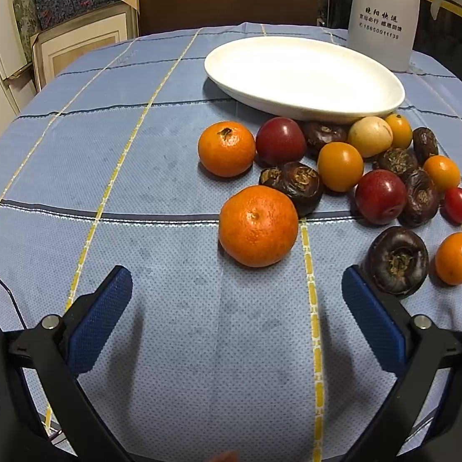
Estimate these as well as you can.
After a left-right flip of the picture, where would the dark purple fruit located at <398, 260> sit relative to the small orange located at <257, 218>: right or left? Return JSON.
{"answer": "left"}
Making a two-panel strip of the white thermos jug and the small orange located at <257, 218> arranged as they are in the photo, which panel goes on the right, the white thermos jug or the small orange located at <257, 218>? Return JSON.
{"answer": "the white thermos jug"}
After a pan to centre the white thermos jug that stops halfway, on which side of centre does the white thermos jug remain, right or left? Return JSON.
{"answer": "right"}
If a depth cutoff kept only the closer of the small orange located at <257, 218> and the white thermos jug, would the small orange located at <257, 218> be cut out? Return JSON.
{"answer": "no"}
